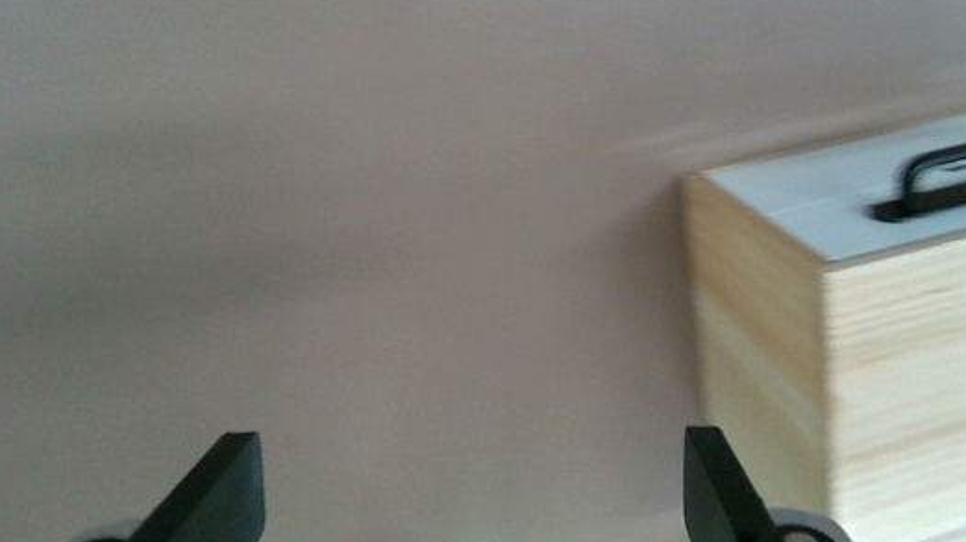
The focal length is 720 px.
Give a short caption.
A light wooden box with a black handle sits beyond a gripper's two dark fingers.
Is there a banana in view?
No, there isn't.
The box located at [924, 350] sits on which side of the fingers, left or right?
right
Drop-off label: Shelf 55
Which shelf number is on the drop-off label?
The drop-off label says shelf 55.
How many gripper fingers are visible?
Two.
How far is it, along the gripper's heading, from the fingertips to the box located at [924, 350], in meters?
0.247
